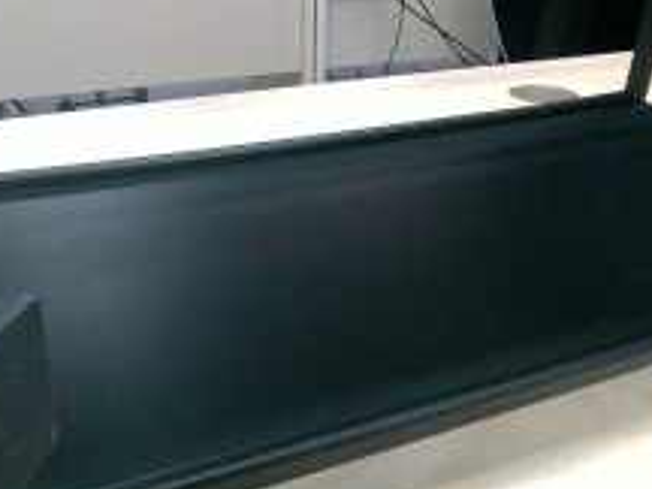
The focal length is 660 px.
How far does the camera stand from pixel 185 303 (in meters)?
0.172

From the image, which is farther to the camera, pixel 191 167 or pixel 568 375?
pixel 191 167

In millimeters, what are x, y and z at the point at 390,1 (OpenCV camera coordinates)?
(150, -566, 1546)

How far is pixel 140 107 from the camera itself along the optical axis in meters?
0.349

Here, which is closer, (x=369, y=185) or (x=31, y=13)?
(x=369, y=185)

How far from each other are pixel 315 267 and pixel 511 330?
57mm

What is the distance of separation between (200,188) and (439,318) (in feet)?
0.341

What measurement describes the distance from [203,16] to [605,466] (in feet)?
4.581

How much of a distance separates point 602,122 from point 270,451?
0.253 m

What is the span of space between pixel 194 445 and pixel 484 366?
0.069 meters

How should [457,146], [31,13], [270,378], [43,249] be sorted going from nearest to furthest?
[270,378]
[43,249]
[457,146]
[31,13]

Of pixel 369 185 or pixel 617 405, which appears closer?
pixel 617 405

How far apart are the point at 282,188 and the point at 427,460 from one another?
0.122m

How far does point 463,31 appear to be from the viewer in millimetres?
1644

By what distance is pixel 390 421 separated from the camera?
137 millimetres

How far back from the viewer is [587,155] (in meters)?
0.275

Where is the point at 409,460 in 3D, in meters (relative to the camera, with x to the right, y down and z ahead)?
(0.017, 0.046, 0.138)

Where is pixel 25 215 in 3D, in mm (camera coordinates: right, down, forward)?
(-99, -9, 212)

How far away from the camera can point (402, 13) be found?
1.568 meters

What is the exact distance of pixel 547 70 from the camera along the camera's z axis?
44.0 cm

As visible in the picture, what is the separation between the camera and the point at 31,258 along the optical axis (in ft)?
0.620

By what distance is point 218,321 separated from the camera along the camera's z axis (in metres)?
0.165

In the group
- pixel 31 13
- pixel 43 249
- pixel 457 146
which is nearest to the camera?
pixel 43 249
